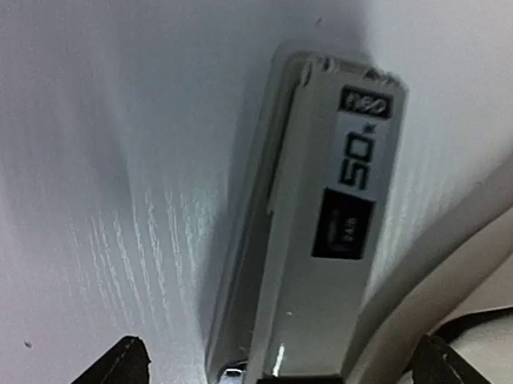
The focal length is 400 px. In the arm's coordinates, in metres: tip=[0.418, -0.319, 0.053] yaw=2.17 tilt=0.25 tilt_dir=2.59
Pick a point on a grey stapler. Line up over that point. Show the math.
Grey stapler: pixel (320, 232)
Going straight down, the gripper lands at: (284, 347)
Error right in the image: about 0.011 m
Error up in the image: about 0.032 m
Image right, in the arm's axes = (cos(yaw), sin(yaw)) = (cos(2.17), sin(2.17)) = (-0.564, 0.826)
Image up, in the arm's axes = (-sin(yaw), cos(yaw)) = (-0.826, -0.564)
Move = error right * image right + error up * image up = 0.011 * (-0.564, 0.826) + 0.032 * (-0.826, -0.564) = (-0.033, -0.009) m
Target = tip + move = (0.418, -0.319) + (-0.033, -0.009) = (0.385, -0.328) m
Distance to move = sqrt((-0.033)^2 + (-0.009)^2) = 0.034 m
Lined up already (within 0.02 m)? 0.034 >= 0.02, so no
